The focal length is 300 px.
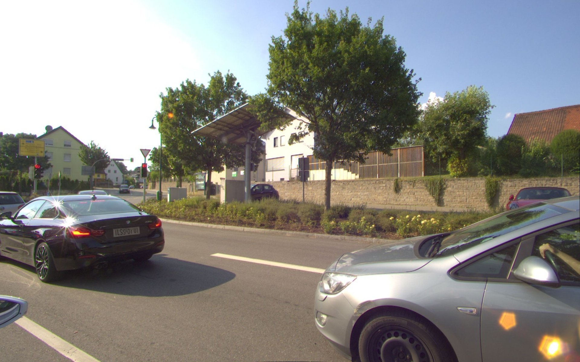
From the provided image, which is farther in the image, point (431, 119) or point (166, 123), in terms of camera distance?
point (431, 119)

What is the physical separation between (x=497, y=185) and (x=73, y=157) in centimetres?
7102

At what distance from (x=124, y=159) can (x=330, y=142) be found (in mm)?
51574

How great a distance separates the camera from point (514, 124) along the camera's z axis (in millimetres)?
35986

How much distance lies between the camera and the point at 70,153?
60071 mm

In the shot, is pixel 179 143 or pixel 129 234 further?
pixel 179 143

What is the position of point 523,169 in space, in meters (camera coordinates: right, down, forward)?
(14.56, -1.03, 18.48)

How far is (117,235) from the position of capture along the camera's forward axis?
5022 millimetres

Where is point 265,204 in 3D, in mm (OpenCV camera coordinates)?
(-1112, 764, 13224)

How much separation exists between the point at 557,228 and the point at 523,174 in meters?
21.2

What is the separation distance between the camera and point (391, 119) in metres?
9.02

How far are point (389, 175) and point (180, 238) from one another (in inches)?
841

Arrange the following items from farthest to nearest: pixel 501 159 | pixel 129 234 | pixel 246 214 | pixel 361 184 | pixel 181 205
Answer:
pixel 361 184 → pixel 501 159 → pixel 181 205 → pixel 246 214 → pixel 129 234

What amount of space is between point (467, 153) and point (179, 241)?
22187 mm

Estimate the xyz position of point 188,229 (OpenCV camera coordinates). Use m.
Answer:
(-3.88, 1.56, 11.29)

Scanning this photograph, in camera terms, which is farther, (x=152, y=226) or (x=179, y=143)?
(x=179, y=143)

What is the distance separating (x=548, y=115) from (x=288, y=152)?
31.0 meters

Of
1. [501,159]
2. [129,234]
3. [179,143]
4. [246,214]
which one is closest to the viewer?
[129,234]

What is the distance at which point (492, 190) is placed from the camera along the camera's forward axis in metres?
18.4

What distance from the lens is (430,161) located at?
25.5 m

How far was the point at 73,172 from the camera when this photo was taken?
6027cm

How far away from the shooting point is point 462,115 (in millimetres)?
20670

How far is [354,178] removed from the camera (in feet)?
97.2
